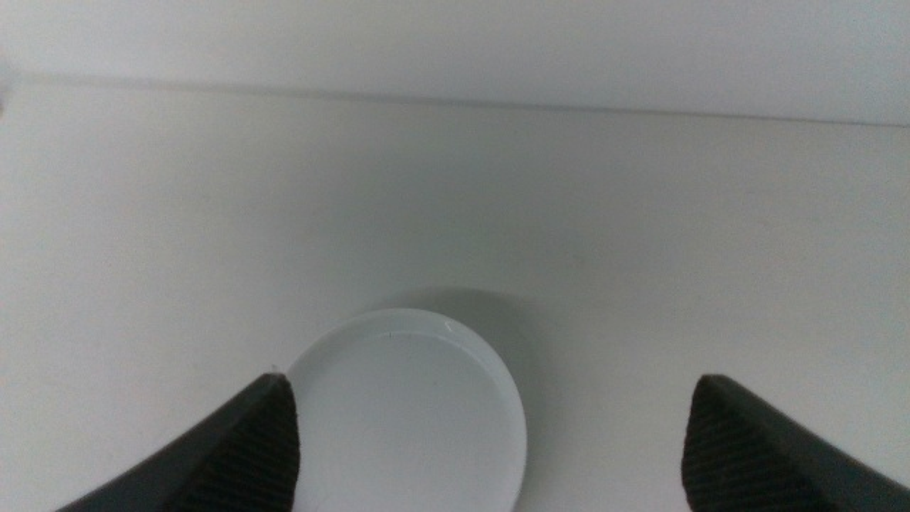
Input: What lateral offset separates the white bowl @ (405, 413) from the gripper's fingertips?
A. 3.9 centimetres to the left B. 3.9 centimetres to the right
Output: A. 3.9 centimetres to the left
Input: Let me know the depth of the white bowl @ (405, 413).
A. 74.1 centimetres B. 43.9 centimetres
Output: B. 43.9 centimetres
